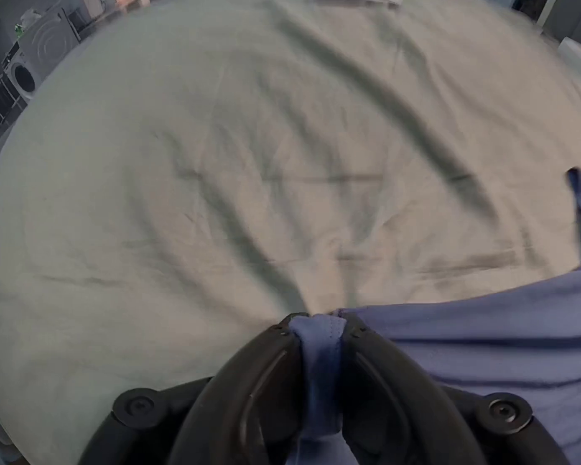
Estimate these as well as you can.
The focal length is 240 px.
Question: I want to know how far the spot at (309, 350) is from the camera.
Answer: The z-distance from the camera to the spot at (309, 350) is 9.3 cm.

Question: What is the distance between the spot at (296, 221) and the spot at (296, 305), measured point to point?
Answer: A straight line from the spot at (296, 221) to the spot at (296, 305) would be 4.8 cm long.

Question: Give the depth of the spot at (529, 208) relative to the camera.
Answer: Measured from the camera, the spot at (529, 208) is 12.0 cm away.

Question: Depth reading at the spot at (376, 120)?
Answer: The depth of the spot at (376, 120) is 15.6 cm.

Question: distance the spot at (179, 113) and the spot at (529, 208)
Answer: The distance separating the spot at (179, 113) and the spot at (529, 208) is roughly 30.8 cm.

